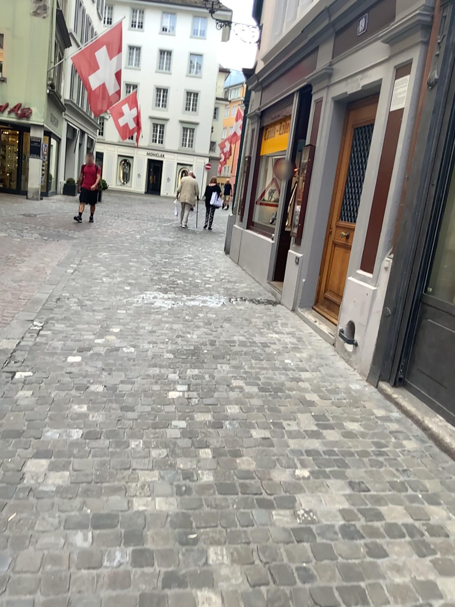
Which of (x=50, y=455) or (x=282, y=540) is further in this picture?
(x=50, y=455)

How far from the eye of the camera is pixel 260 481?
242cm

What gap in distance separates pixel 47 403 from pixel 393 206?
2.72 metres

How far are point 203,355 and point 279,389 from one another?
2.55 ft

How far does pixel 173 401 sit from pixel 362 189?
232cm

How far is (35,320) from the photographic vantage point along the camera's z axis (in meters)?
4.49

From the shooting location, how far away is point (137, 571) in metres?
1.80

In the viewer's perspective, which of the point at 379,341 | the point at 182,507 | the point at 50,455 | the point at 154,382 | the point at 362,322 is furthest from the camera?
the point at 362,322

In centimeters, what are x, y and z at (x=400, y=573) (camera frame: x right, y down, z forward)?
(66, 105, 191)

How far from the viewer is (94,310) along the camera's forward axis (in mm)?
4941

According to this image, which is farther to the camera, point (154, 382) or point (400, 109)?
point (400, 109)

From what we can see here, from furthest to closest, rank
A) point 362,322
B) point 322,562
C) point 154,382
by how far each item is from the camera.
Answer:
point 362,322 → point 154,382 → point 322,562

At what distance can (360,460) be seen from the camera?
8.89 ft

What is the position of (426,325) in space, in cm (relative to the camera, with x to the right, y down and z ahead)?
(135, 19, 339)

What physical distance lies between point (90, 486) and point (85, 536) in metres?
0.33

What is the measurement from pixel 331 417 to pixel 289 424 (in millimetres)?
330

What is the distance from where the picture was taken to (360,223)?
414 cm

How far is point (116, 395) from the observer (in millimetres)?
3191

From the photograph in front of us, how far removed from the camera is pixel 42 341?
13.2ft

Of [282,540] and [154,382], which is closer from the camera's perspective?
[282,540]

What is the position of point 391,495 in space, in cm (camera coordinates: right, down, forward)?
(78, 95, 240)

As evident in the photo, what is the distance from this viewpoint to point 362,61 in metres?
4.55

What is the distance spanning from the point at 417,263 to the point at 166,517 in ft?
7.82
